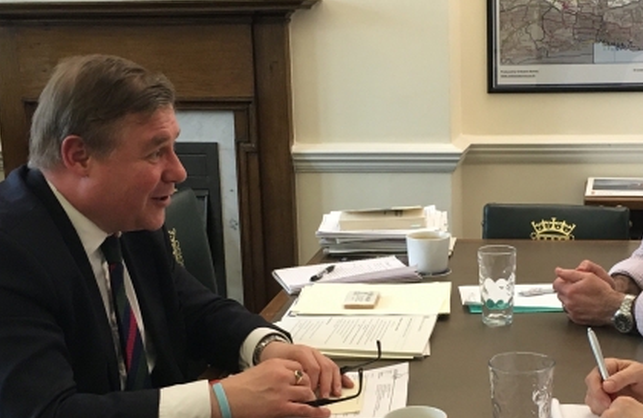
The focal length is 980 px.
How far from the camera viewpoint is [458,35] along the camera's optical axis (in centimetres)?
374

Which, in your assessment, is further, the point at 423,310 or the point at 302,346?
the point at 423,310

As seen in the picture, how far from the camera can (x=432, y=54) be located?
11.4 feet

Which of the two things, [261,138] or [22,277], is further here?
[261,138]

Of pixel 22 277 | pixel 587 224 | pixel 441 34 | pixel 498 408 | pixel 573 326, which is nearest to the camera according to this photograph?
pixel 498 408

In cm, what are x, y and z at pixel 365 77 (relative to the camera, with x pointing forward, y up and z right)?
(356, 48, 16)

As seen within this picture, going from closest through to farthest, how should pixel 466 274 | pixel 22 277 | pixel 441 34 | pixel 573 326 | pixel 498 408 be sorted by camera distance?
pixel 498 408 < pixel 22 277 < pixel 573 326 < pixel 466 274 < pixel 441 34

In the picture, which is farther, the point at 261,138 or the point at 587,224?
the point at 261,138

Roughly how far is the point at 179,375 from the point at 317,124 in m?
1.90

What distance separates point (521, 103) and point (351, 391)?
2.47 metres

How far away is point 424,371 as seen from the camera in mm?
1627

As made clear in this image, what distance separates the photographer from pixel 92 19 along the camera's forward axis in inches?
144

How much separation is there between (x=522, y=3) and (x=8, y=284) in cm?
273

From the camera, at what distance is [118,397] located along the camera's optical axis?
1402mm

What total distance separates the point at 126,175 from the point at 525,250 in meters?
1.24

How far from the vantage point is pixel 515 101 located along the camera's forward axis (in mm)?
3797

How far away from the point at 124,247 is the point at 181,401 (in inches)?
19.8

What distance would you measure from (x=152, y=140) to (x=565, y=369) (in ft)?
2.57

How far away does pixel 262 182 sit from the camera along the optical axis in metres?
3.66

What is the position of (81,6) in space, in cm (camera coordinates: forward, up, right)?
(360, 71, -83)

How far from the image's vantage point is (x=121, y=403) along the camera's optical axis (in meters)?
1.38

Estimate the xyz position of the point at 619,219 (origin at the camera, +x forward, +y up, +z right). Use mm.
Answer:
(2781, -30, 869)

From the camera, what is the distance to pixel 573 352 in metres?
1.68
